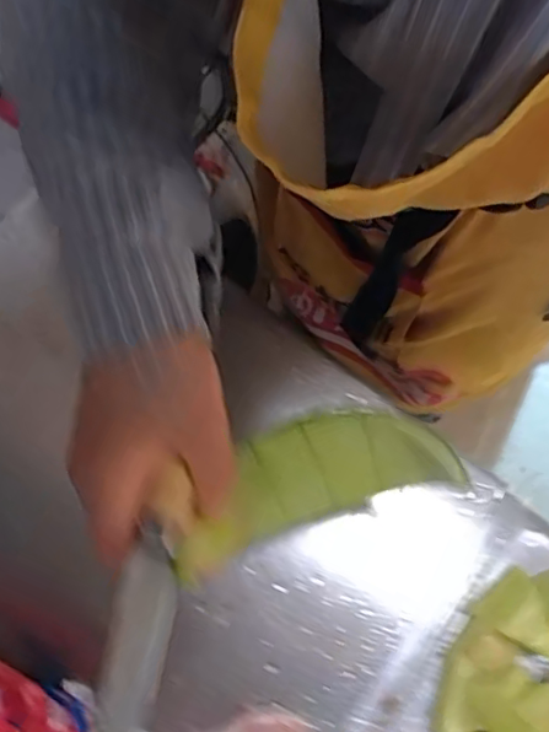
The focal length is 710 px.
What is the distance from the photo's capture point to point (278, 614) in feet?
1.48

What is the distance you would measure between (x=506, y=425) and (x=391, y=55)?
1.09 m

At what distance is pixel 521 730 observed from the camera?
409 millimetres

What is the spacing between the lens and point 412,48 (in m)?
0.27

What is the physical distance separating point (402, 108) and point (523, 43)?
8.6cm

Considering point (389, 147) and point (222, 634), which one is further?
point (222, 634)

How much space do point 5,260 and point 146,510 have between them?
1.003 ft

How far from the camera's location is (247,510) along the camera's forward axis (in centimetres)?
34.2

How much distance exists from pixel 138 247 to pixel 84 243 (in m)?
0.03

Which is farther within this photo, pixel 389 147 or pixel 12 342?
pixel 12 342

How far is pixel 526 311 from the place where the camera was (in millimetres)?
540

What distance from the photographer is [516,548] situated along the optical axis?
476 mm

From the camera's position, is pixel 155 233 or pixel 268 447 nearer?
pixel 155 233

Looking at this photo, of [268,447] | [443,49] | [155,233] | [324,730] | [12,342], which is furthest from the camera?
[12,342]

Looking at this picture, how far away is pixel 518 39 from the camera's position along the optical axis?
0.735 ft

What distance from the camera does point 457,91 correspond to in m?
0.28

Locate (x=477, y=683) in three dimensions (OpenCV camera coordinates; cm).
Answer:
(11.8, 18.4, 40.1)

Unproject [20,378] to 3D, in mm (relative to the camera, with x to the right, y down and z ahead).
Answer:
(-174, 9, 500)

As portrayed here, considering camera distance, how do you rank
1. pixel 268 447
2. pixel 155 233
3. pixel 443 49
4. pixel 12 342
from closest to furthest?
pixel 443 49
pixel 155 233
pixel 268 447
pixel 12 342

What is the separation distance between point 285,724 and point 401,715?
0.248ft

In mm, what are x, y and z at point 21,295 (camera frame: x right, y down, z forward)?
(-179, -50, 519)

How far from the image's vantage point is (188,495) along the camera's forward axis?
30.9cm

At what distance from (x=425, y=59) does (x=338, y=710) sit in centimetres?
37.1
